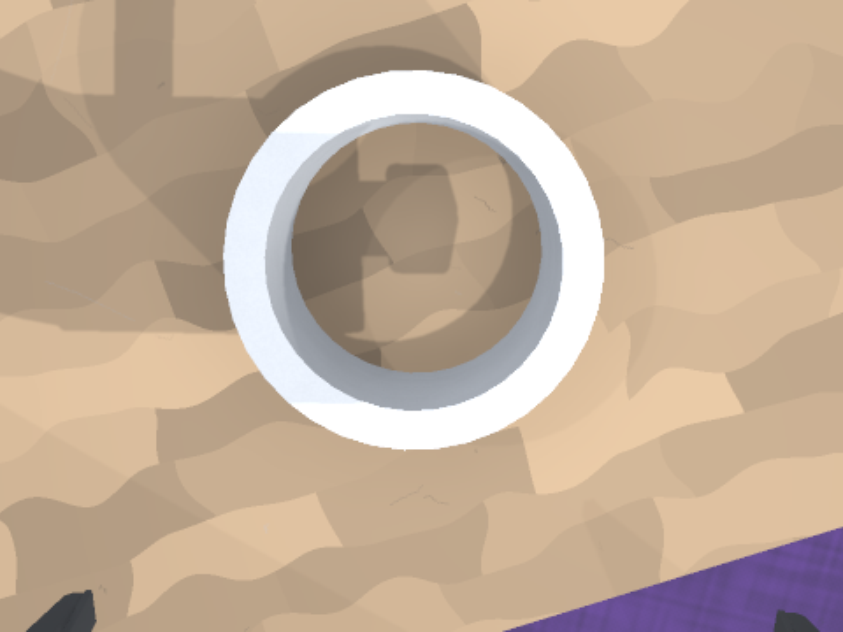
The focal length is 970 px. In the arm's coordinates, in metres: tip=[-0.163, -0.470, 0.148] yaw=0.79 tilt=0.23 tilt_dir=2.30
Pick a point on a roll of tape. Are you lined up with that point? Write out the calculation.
Roll of tape: at (374, 388)
Spot straight below the gripper: (431, 345)
Error right in the image ≈ -0.016 m
Error up in the image ≈ -0.007 m
Image right, in the arm's axes = (cos(yaw), sin(yaw)) = (cos(0.79), sin(0.79)) = (0.704, 0.710)
Image up, in the arm's axes = (-sin(yaw), cos(yaw)) = (-0.710, 0.704)
Move = error right × image right + error up × image up = -0.016 × (0.704, 0.710) + (-0.007) × (-0.710, 0.704) = (-0.006, -0.016) m
Target = tip + move = (-0.163, -0.470) + (-0.006, -0.016) = (-0.169, -0.486) m
Length of the move = √((-0.006)² + (-0.016)²) = 0.017 m
Lined up (within 0.02 m)? 0.017 < 0.02, so yes
